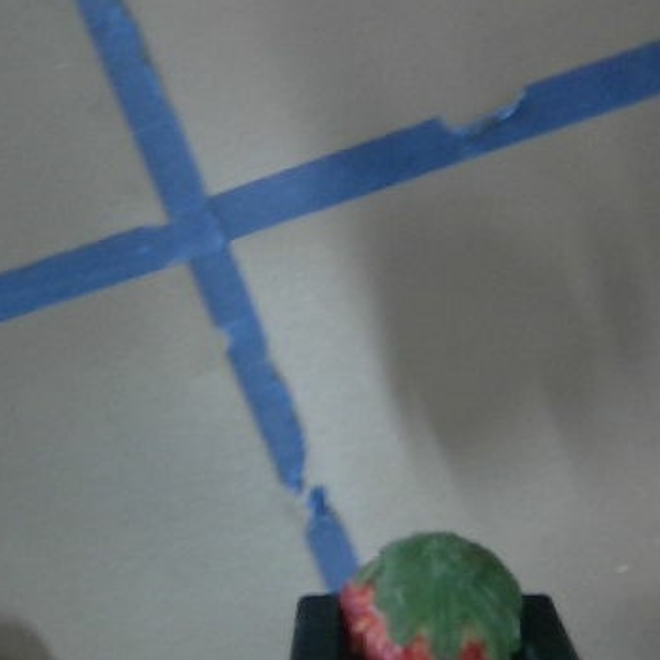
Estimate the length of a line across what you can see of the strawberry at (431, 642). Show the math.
Real size: about 2.6 cm
Endpoints: (348, 642), (519, 642)
Size in the image = 519 - 348 = 171 px
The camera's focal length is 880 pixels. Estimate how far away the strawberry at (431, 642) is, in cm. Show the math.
Distance from the camera = focal length * real size / size in the image = 880 * 2.6 / 171 = 13.4 cm
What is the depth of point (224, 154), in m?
0.174
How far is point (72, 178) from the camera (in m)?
0.177
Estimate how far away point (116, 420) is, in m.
0.194
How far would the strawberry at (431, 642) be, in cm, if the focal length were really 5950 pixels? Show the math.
Distance from the camera = focal length * real size / size in the image = 5950 * 2.6 / 171 = 90.5 cm
